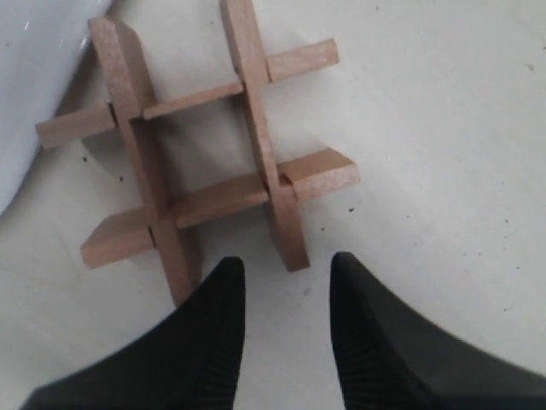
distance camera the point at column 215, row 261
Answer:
5.4 in
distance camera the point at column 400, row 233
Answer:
5.7 in
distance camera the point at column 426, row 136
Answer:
5.4 in
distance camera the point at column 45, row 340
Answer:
5.3 in
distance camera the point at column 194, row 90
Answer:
5.0 in
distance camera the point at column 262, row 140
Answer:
4.3 in
